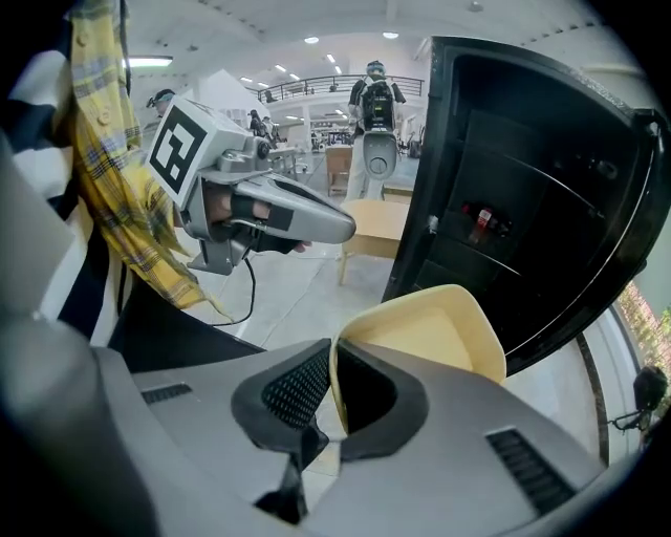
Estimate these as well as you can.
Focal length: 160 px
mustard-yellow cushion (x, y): No mustard-yellow cushion in this image
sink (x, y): Sink not found
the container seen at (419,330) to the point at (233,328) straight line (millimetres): 969
